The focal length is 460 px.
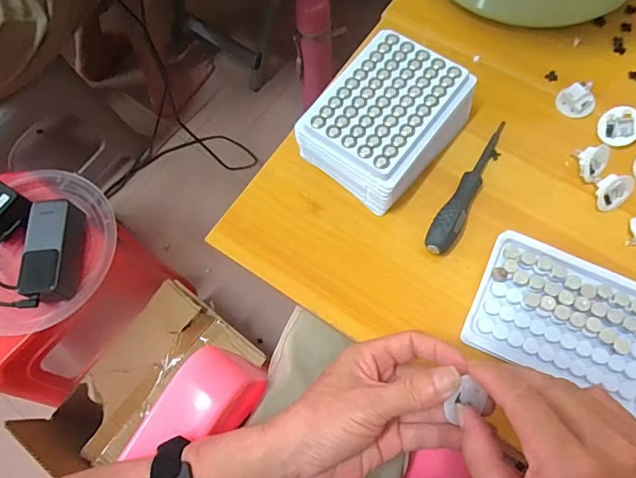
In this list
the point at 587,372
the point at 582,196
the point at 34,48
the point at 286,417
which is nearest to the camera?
the point at 286,417

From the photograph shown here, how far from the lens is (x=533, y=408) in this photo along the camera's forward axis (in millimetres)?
237

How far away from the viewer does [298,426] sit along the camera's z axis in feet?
0.944

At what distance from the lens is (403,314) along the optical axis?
36.6cm

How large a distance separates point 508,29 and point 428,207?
8.24 inches

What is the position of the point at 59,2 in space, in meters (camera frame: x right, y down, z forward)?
(-0.344, -0.315, 0.610)

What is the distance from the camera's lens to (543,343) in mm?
338

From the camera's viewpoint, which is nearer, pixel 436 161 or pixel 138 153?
pixel 436 161

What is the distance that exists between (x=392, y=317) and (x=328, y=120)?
0.539 ft

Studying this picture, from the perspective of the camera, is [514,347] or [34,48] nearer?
[514,347]

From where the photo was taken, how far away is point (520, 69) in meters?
0.431

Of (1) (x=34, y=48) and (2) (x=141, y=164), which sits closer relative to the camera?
(1) (x=34, y=48)

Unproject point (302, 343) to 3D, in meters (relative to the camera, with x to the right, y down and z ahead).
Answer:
(-0.014, 0.094, 0.411)

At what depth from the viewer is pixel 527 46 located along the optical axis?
44.0 cm

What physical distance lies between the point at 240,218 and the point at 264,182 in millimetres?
40

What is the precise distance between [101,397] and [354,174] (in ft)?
1.606

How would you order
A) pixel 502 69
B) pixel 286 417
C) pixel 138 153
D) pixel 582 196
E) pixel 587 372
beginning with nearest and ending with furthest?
1. pixel 286 417
2. pixel 587 372
3. pixel 582 196
4. pixel 502 69
5. pixel 138 153

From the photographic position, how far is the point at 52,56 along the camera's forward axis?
0.640 m

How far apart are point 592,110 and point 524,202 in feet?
0.358

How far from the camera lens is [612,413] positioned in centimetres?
24.6

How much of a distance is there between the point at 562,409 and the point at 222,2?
1160mm

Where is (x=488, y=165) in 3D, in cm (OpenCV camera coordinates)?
(15.0, -6.4, 40.3)

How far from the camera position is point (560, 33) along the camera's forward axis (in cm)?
44.3
